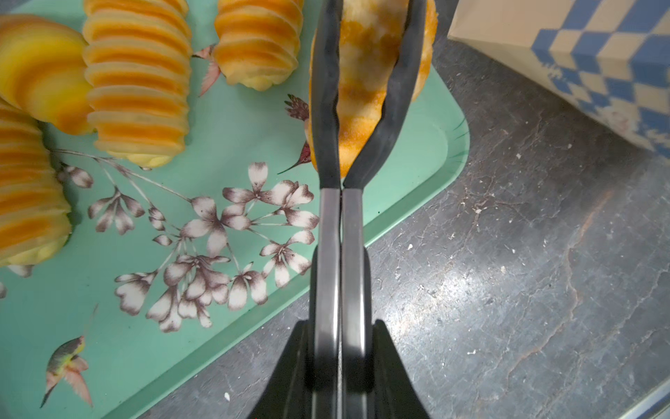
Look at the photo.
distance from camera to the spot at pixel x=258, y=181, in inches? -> 8.0in
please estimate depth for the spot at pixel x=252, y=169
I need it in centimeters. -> 20.4cm
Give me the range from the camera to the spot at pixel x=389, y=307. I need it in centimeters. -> 20.9cm
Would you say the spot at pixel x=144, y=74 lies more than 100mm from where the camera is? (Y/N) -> Y
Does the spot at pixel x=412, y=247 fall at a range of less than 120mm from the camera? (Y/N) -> N
